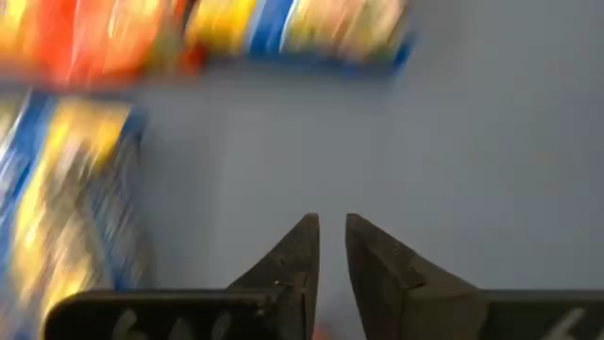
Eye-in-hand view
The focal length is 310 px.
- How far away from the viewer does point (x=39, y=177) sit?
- Approx. 138 mm
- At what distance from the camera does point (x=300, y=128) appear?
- Approx. 168 mm
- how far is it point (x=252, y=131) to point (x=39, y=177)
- Approx. 100 mm
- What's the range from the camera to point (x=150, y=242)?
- Approx. 167 mm
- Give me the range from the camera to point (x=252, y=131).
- Approx. 169 mm
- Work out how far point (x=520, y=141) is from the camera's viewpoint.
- Approx. 164 mm
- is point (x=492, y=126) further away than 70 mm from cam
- Yes
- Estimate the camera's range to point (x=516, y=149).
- Approx. 164 mm
